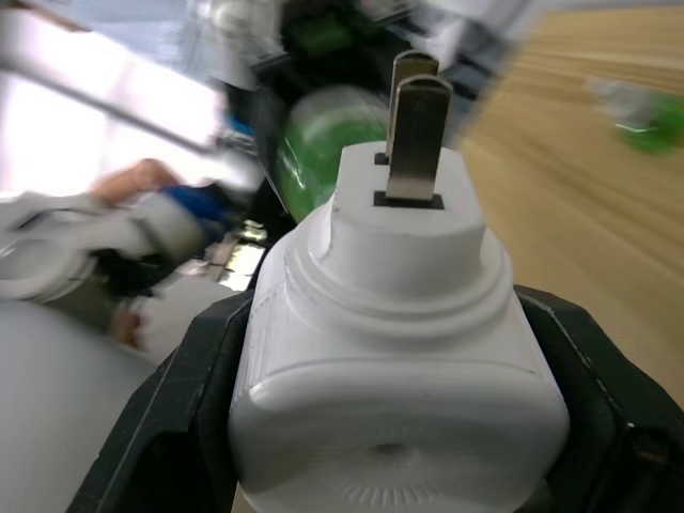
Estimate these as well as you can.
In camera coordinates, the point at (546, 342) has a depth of 7.3 cm.
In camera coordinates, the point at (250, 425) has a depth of 6.1 cm.
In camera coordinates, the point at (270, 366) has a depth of 6.1 cm.
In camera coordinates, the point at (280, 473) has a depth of 6.9 cm.
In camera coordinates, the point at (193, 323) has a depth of 7.5 cm.
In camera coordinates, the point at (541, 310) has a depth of 7.6 cm.
